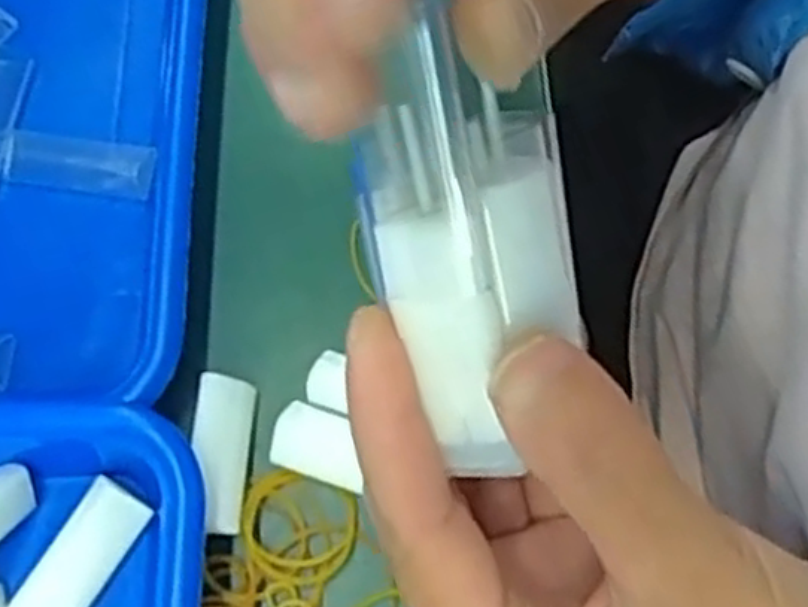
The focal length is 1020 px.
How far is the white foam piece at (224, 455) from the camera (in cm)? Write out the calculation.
Opposite edges: (230, 376), (209, 536)
Physical span ≈ 5.0 cm
Span in the image = √((230 - 209)² + (536 - 376)²) = 161 px
Depth = focal length × physical span / span in the image = 1020 × 5.0 / 161 = 31.7 cm
